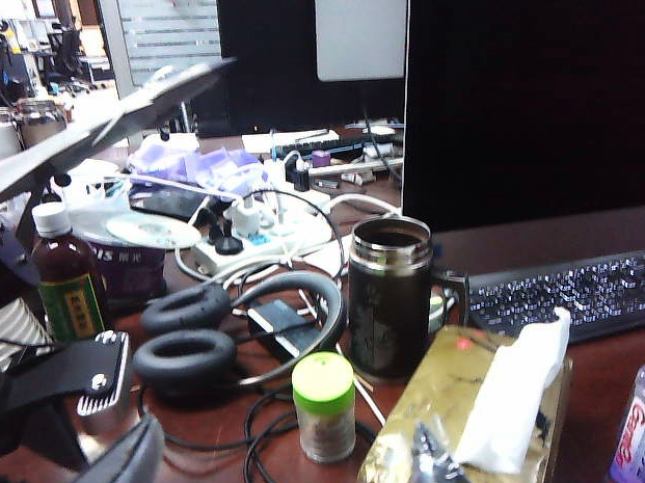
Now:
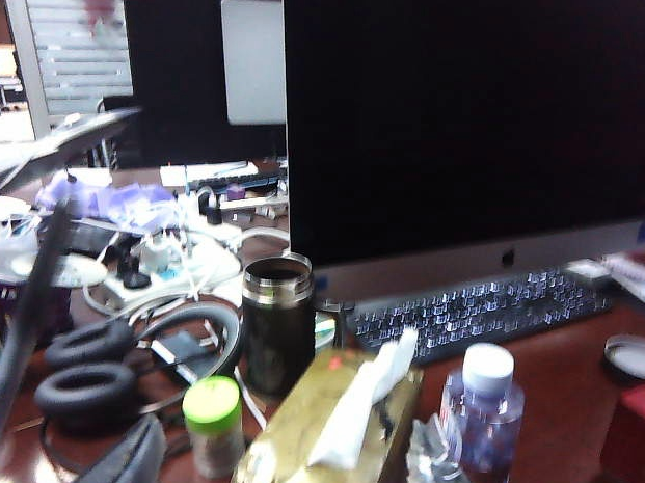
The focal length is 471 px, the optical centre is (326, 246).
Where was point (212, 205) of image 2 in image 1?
[300, 169]
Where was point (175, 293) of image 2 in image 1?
[267, 259]
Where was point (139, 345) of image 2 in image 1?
[234, 312]
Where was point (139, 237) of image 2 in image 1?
[229, 201]
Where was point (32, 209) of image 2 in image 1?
[124, 172]
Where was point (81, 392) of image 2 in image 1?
[180, 359]
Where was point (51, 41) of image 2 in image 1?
[135, 13]
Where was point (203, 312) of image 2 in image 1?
[300, 279]
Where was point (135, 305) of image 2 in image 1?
[228, 271]
